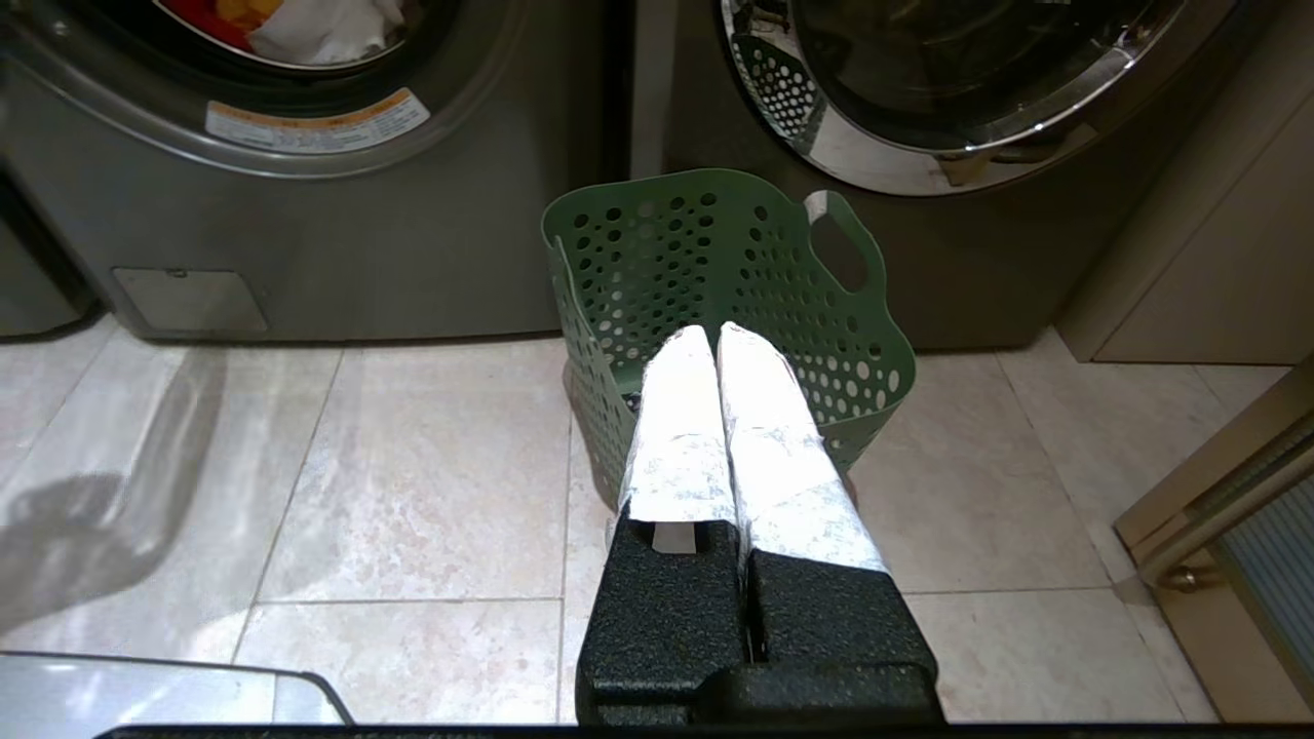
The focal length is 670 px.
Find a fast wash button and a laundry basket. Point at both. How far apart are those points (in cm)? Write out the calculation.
Fast wash button: pixel (349, 131), depth ≈ 74.8 cm
Laundry basket: pixel (678, 247), depth ≈ 83.0 cm
Offset in the image plane ≈ 38.9 cm
Depth offset = 83.0 - 74.8 = 8.2 cm
Distance = sqrt(offset in the image plane^2 + depth offset^2) = sqrt(38.9^2 + 8.2^2) = 39.8 cm
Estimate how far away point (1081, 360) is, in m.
1.044
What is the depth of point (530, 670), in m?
0.683
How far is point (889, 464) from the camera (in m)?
0.903
